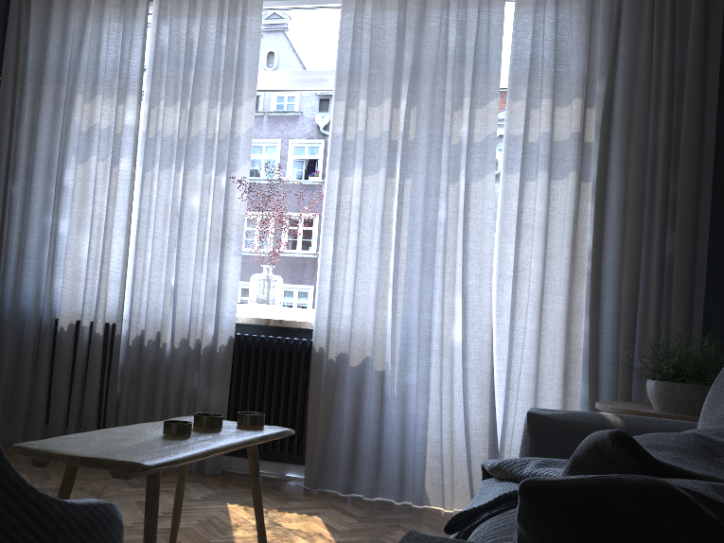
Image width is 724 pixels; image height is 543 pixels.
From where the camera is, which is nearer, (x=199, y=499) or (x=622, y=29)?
(x=199, y=499)

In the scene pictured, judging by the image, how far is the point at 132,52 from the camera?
15.5ft

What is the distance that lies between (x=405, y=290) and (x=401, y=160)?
0.65m

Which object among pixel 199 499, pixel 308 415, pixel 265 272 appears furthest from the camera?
pixel 265 272

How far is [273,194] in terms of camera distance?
4.80 m

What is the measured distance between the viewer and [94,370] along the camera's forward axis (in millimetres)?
4541

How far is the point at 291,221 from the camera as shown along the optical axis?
187 inches

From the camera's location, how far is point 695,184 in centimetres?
380

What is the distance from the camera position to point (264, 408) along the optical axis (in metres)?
4.31

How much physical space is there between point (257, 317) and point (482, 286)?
1261mm

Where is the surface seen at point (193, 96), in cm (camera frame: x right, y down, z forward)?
(-90, -94, 451)

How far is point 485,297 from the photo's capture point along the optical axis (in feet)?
13.2

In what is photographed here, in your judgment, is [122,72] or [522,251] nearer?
[522,251]

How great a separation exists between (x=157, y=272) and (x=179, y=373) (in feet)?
1.81

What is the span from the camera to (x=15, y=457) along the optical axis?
4.37 metres

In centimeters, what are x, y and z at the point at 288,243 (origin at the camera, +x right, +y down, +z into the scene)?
(-42, -16, 475)

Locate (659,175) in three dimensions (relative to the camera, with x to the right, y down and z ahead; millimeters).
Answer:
(1342, -433, 3831)

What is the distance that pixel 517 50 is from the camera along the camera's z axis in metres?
4.11

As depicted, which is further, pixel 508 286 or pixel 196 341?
pixel 196 341

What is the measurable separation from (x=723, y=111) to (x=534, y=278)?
1182 millimetres

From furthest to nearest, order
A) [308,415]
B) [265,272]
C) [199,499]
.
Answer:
[265,272] → [308,415] → [199,499]

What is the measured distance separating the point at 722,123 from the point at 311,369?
7.54 ft

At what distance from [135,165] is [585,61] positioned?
2398 mm
